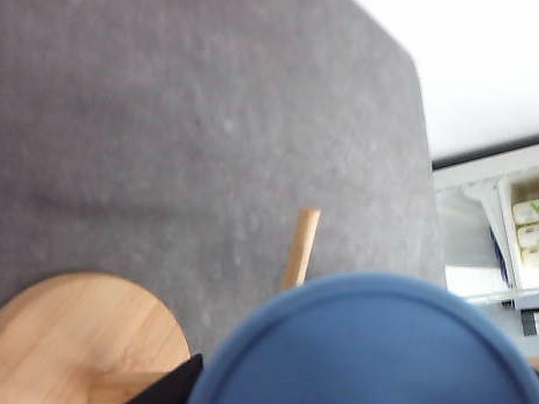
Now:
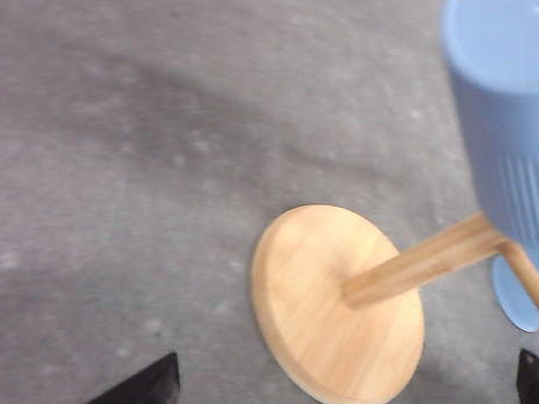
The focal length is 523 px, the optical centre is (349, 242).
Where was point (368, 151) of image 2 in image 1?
[158, 185]
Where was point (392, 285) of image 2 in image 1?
out of view
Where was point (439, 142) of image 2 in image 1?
[252, 159]
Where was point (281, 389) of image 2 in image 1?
out of view
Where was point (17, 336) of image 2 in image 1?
out of view
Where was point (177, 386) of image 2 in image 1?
on the gripper
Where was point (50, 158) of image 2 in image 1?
out of view
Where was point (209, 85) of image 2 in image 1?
out of view
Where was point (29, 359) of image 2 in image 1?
out of view
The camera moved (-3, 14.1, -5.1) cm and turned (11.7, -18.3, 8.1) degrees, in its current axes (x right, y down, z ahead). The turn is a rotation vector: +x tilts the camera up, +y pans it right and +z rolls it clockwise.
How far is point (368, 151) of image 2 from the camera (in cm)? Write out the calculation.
Same point in image 1: (158, 185)
Lens distortion: small
With the camera's turn undone = (158, 185) rotated by (-11.7, 18.3, -8.1) degrees = (334, 307)
Shift in y = 307 - 151 = 156 px
Pixels from centre = 307 - 242 = 65 px
Depth = (focal length * move down - pixels from centre * move ahead) / shift = (523 * 14.1 - 65 * (-5.1)) / 156 = (7374.3 - (-331.5)) / 156 = 7705.8 / 156 = 49.4 cm
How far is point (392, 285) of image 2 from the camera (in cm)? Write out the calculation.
Same point in image 1: out of view, so can't triangulate
Depth by eye ~ 34.8 cm
